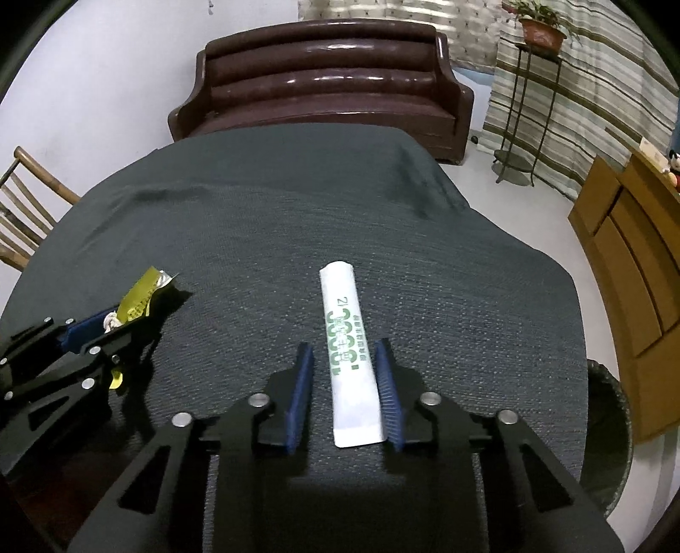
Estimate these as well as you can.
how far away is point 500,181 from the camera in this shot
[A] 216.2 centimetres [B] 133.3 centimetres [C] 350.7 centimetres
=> B
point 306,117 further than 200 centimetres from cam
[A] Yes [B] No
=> B
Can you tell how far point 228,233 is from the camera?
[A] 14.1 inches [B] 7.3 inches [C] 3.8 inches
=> B
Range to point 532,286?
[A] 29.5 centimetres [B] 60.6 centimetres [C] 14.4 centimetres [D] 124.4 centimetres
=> C
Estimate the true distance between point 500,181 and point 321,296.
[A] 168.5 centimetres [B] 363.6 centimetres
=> A
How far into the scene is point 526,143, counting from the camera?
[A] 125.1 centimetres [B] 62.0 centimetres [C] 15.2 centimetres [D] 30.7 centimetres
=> A
